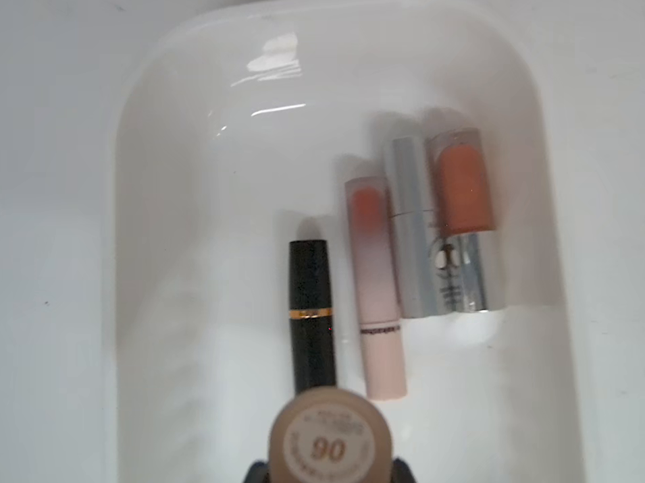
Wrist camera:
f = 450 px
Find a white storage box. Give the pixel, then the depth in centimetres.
(321, 3), 16 cm
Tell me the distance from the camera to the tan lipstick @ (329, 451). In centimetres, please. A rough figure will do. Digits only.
7
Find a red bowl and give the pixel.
Can't see any red bowl
